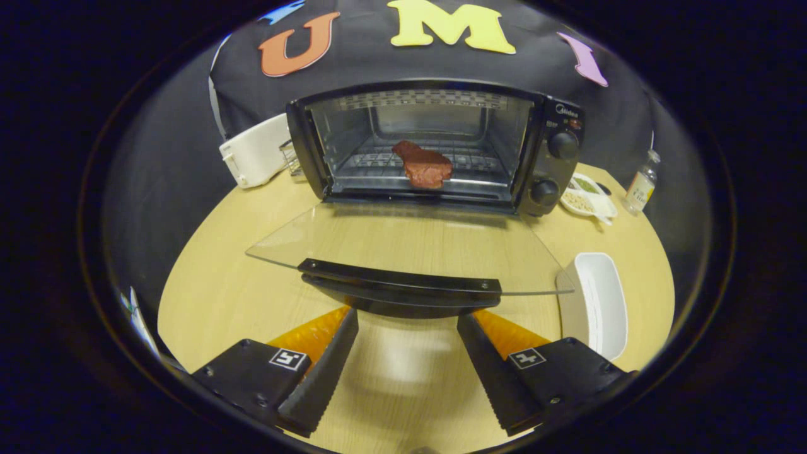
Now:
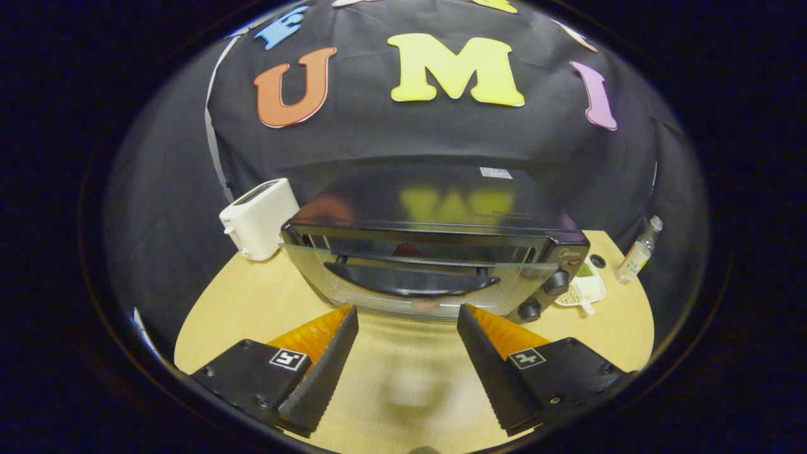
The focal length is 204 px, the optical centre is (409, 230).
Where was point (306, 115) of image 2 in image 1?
[309, 62]
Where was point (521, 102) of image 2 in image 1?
[512, 51]
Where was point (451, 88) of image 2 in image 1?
[447, 37]
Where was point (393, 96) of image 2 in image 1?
[393, 42]
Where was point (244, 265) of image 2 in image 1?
[240, 196]
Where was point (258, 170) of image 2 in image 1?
[258, 115]
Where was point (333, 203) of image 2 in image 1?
hidden
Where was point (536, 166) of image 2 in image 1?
hidden
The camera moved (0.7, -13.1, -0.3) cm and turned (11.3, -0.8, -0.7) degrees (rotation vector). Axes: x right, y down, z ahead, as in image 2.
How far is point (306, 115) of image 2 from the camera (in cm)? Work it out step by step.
Match in image 1: (309, 62)
Lens distortion: too large to triangulate
Depth by eye ≈ 43.3 cm
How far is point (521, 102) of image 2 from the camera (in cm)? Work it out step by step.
Match in image 1: (512, 51)
Lens distortion: too large to triangulate
Depth by eye ≈ 36.1 cm
